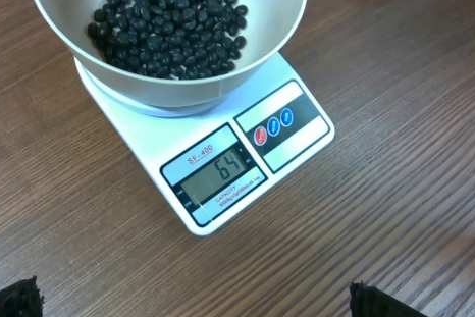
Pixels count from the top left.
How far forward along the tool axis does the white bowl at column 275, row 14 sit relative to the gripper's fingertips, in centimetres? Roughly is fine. 19 centimetres
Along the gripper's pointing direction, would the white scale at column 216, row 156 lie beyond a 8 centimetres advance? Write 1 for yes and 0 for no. 1
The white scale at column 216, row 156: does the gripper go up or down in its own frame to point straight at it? Down
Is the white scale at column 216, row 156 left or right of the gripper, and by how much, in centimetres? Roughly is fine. Right: 1 centimetre
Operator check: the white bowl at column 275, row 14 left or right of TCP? Right
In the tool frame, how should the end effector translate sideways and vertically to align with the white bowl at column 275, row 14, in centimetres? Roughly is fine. Right: 5 centimetres and up: 8 centimetres
